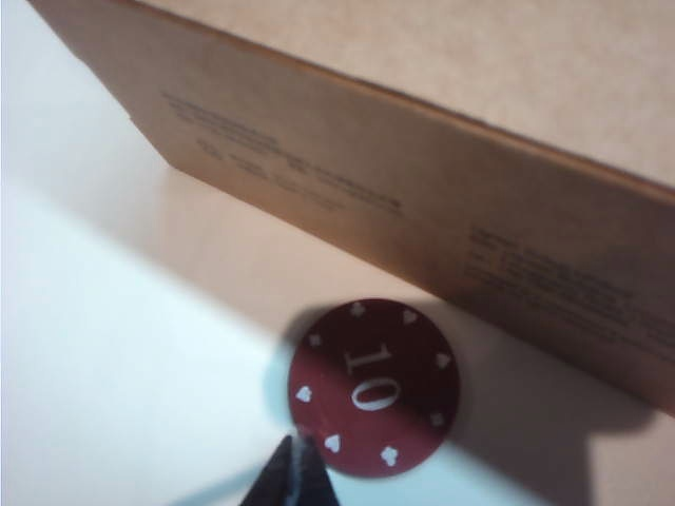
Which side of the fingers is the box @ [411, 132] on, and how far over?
Right: 2 cm
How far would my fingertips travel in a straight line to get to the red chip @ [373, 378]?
2 cm
